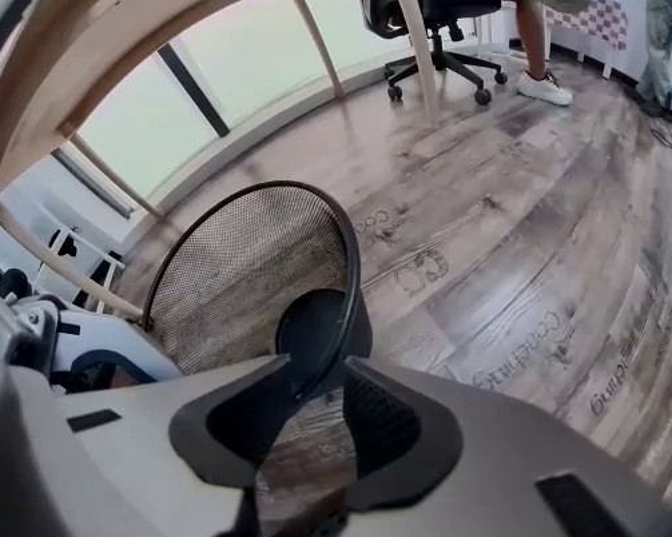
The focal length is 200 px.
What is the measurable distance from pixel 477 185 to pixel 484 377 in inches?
16.94

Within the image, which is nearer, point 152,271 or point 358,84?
point 152,271

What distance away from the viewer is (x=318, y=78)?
41.18 inches

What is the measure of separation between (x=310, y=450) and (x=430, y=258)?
42.5cm

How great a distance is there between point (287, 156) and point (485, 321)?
0.835 meters

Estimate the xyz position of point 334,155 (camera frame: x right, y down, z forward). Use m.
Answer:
(-0.001, -0.393, 0.649)

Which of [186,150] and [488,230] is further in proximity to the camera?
[186,150]

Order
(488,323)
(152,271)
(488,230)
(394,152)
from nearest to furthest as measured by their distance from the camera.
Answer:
1. (488,323)
2. (488,230)
3. (394,152)
4. (152,271)

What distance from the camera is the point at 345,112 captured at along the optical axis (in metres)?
0.808

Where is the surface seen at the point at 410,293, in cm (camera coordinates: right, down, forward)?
(14.1, 4.7, 37.1)

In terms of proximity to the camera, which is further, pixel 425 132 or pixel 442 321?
pixel 425 132

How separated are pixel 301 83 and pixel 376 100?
640 mm

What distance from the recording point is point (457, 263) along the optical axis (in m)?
0.367

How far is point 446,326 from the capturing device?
0.325 meters

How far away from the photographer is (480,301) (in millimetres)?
324

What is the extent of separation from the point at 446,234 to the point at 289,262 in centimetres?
36.3

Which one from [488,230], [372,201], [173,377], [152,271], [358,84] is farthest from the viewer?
[358,84]

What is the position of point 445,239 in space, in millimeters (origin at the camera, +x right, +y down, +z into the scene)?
(229, -59, 396)

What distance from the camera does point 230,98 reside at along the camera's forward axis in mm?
912

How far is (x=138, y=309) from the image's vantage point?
52.2 cm

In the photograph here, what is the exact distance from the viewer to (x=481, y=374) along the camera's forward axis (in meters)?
0.271

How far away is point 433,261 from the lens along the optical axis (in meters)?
0.385

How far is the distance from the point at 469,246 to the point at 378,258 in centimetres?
19.0
